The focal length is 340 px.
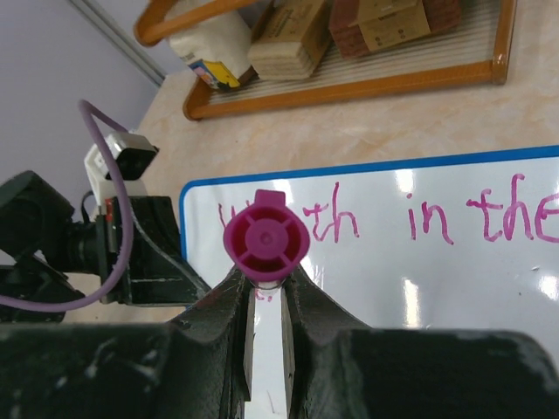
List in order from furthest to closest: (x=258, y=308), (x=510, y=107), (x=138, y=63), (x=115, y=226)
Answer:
(x=138, y=63) → (x=510, y=107) → (x=115, y=226) → (x=258, y=308)

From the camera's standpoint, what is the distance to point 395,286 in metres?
0.21

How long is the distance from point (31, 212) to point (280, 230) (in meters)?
0.33

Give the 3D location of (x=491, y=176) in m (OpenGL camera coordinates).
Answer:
(0.114, 0.019, -0.183)

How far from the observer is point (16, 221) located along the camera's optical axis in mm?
300

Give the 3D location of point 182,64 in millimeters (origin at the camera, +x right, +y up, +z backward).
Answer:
(-220, 336, -770)

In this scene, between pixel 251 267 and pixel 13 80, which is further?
pixel 13 80

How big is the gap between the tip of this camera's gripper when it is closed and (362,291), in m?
0.10

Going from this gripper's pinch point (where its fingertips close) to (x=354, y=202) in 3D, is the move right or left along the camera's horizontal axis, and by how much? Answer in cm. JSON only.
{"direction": "right", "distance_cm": 5.2}

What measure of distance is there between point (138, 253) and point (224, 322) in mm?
255

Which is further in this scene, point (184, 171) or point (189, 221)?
point (184, 171)

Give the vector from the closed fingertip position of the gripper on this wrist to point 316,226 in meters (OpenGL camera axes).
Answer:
(0.029, 0.010, -0.088)

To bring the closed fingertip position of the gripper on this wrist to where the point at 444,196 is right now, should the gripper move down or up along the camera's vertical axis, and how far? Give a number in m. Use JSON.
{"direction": "up", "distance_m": 0.029}

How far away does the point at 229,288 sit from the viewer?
0.10 metres

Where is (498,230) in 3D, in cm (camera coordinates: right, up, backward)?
(11.5, -0.9, -17.8)

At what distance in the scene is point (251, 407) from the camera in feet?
0.96

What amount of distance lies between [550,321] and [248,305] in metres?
0.16

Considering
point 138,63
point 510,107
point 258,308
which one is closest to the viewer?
point 258,308

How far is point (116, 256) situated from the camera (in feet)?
1.02

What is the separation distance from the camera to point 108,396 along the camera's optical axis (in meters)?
0.03

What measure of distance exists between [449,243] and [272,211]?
0.15 meters

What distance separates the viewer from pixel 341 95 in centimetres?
44.4

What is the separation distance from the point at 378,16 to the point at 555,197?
0.32m

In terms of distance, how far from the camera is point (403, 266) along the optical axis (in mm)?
204

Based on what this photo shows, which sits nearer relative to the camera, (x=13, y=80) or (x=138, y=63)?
(x=13, y=80)

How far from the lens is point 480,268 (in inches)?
7.16

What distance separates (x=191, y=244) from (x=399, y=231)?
7.08 inches
